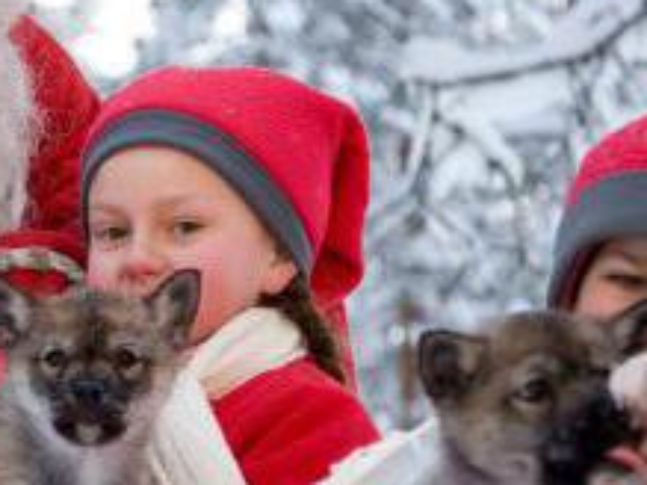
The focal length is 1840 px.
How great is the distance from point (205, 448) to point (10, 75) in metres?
1.73

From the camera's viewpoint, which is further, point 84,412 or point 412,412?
point 412,412

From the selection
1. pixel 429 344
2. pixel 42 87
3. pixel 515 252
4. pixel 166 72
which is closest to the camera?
pixel 429 344

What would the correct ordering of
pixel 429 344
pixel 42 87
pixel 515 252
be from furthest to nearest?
pixel 515 252, pixel 42 87, pixel 429 344

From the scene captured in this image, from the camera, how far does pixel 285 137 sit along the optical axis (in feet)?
13.3

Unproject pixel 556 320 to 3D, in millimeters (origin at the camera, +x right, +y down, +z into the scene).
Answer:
(365, 124, 3008)

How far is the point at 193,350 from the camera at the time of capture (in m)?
3.93

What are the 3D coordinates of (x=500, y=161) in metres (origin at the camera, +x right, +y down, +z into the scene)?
(0.81, -0.38, 8.74)

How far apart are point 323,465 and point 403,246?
875 cm

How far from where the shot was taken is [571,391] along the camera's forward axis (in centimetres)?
293

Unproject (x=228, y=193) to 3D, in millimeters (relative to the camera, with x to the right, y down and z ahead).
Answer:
(-204, -105, 3993)

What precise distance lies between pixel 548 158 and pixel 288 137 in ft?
22.0

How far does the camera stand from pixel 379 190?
35.9ft

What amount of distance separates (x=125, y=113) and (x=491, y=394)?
54.9 inches

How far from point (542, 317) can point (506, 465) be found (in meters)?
0.24

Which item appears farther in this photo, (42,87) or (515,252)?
(515,252)

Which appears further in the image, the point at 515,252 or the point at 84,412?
the point at 515,252

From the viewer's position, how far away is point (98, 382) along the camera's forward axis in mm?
3563

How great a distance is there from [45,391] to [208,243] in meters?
0.53

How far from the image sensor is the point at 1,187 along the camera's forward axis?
4.86 meters

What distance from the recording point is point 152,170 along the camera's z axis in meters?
3.97

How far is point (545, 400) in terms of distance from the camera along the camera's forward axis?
9.65 ft

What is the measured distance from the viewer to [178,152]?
3.99 m
